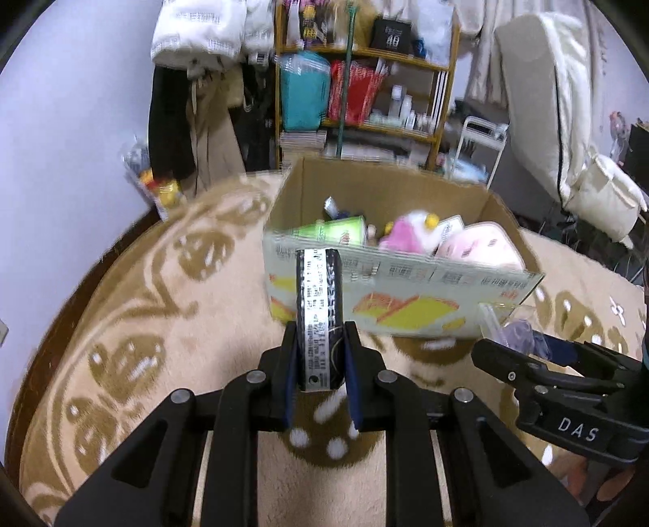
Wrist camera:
[request] How far does the cardboard box located at (406, 300) lie from the point of view of this shot (mm)?
[reply] 193 millimetres from the camera.
[request] Which is nearer to the camera, would you say: the black tissue pack located at (319, 316) or the spot at (181, 370)?
[reply] The black tissue pack located at (319, 316) sits closer.
[request] In terms of depth, which comes first from the camera: the wooden shelf located at (405, 59) or the spot at (392, 168)?
[reply] I'd say the spot at (392, 168).
[request] Is the spot at (280, 379) further back in the scene than the spot at (183, 363)? True or false?
[reply] false
[request] Is the spot at (396, 94) less than 300 millimetres away from where the picture was taken? True or false?
[reply] false
